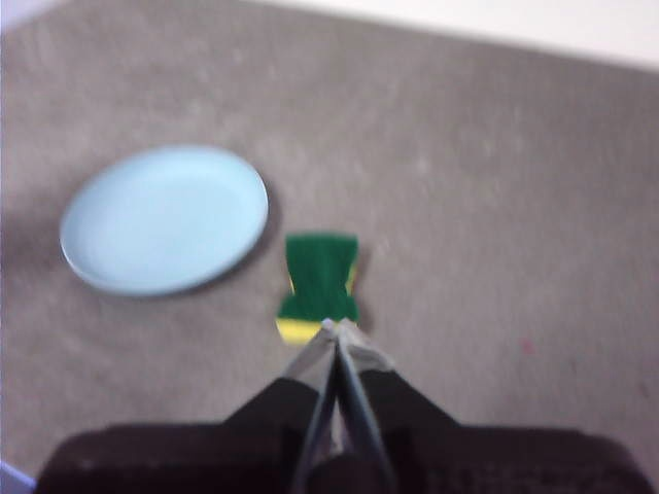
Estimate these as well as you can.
the plate_width (inches) ... 8
true distance the cloth at x=320, y=272 to the plate at x=166, y=218 (inches) ... 7
the cloth camera range (inches) ... 16
depth at the plate (inches) ... 19
